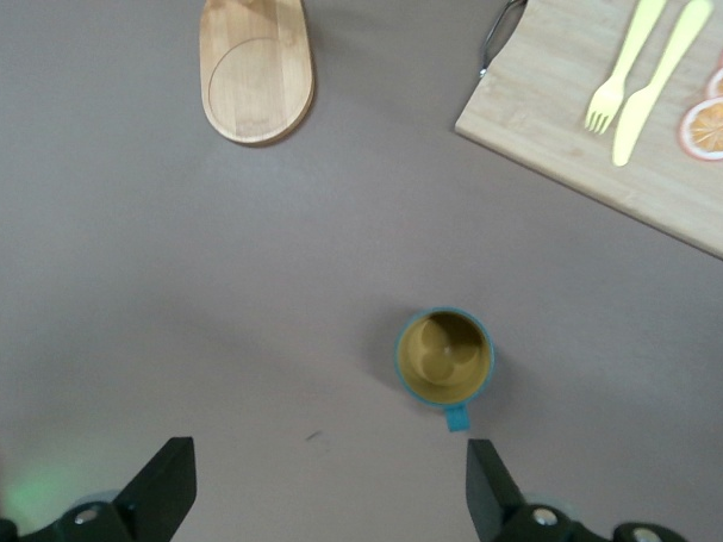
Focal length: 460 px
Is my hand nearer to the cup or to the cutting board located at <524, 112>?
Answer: It's the cup.
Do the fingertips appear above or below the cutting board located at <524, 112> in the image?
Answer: The fingertips appear below the cutting board located at <524, 112> in the image.
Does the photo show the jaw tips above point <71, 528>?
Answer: Yes.
